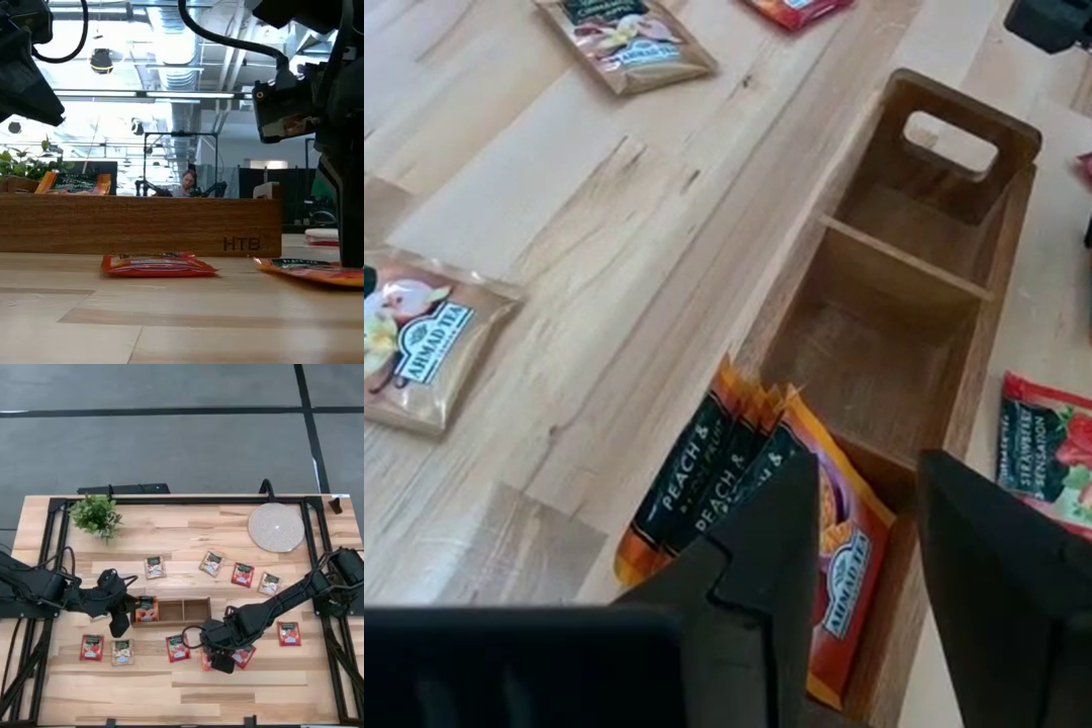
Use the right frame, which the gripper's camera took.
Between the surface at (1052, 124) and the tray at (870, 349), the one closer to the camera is the tray at (870, 349).
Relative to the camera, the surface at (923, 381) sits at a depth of 259 mm.
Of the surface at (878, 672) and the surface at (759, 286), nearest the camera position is the surface at (878, 672).
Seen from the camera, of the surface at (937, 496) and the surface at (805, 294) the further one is the surface at (805, 294).
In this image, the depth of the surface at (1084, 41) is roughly 269 mm.
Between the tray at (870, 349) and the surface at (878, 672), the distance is 132 mm.
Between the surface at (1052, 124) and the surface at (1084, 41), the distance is 101 mm.
